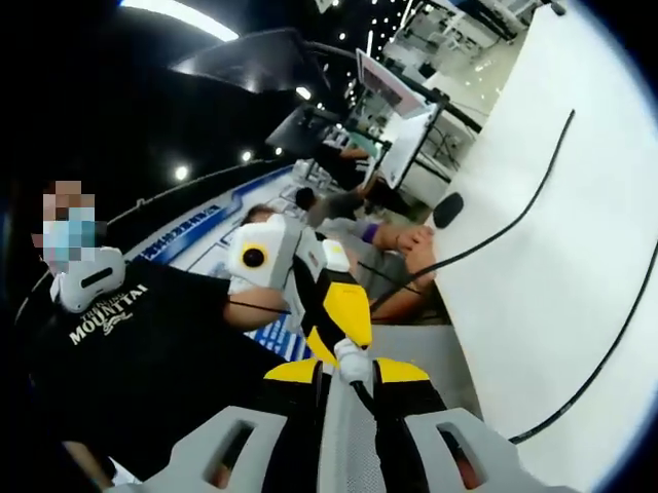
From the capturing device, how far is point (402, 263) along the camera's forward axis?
2.289ft

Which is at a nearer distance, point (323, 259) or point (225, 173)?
point (323, 259)

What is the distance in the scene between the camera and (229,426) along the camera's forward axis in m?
0.043

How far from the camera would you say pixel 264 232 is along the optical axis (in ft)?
0.621

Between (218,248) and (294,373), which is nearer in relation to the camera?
(294,373)

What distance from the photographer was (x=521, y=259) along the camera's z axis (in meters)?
0.230

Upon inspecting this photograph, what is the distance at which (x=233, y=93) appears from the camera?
82.02 inches

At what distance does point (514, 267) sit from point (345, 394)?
30.9cm

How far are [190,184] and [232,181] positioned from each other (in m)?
0.852

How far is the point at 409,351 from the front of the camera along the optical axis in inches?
12.47

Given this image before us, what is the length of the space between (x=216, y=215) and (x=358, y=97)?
4654mm

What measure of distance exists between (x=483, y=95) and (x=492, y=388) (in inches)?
97.02

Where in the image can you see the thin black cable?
(362, 396)

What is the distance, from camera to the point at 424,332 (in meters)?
0.347

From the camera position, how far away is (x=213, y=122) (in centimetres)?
206.9

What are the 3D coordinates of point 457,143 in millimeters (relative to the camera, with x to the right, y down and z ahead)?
(1156, -1090, 1683)

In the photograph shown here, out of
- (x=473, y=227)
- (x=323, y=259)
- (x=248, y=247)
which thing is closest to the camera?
(x=323, y=259)

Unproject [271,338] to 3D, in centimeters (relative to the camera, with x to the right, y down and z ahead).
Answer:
(-51.8, 65.4, 156.7)
